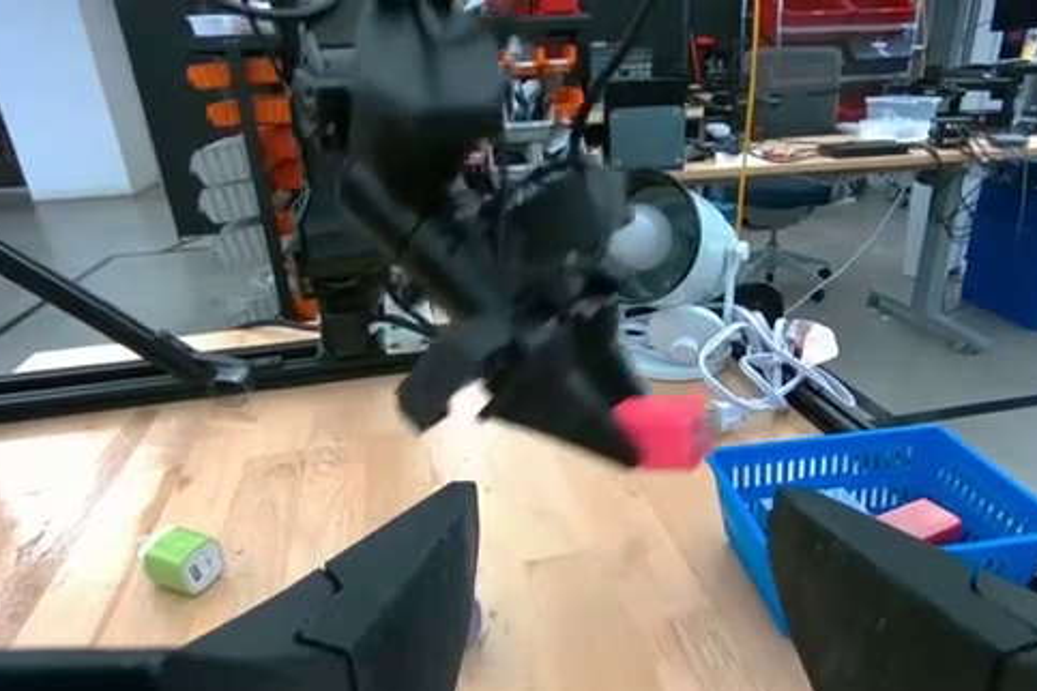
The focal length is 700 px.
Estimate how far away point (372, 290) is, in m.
0.656
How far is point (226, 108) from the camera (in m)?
2.384
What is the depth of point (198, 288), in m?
3.286
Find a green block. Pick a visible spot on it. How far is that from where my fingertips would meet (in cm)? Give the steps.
Where the fingertips would meet: pixel (619, 504), depth ≈ 10.9 cm
Green block: pixel (181, 561), depth ≈ 39.4 cm
Forward = object depth - fingertip depth = 39.4 - 10.9 = 28.5 cm
Right of the fingertips ≈ -22.2 cm
Down from the fingertips ≈ 8.2 cm
Distance = √(forward² + right² + down²) = √(28.5² + (-22.2)² + 8.2²) = 37.0 cm
